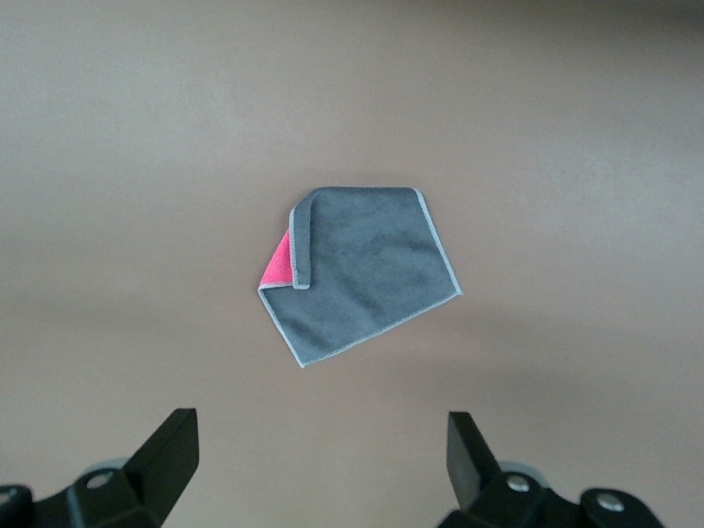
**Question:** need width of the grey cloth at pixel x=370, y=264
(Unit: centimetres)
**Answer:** 24.1 cm

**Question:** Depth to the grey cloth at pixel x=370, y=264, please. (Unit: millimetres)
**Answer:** 556 mm

